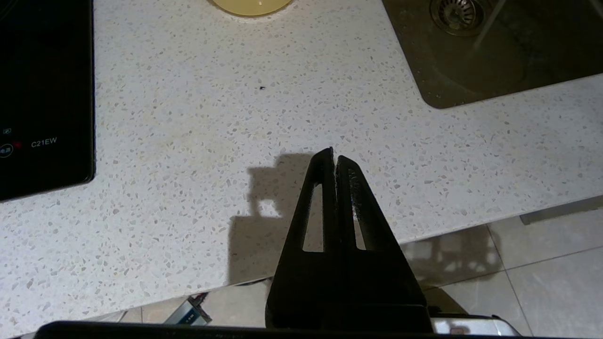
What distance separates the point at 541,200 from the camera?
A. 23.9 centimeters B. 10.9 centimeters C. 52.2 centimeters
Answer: A
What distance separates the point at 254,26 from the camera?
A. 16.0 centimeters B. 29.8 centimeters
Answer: B
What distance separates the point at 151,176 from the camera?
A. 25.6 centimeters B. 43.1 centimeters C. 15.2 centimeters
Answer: A
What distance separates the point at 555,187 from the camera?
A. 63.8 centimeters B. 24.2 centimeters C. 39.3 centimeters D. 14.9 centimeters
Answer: B
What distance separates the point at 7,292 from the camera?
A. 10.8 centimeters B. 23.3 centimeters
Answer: B
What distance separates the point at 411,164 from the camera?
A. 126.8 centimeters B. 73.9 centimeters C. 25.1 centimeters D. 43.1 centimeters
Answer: C
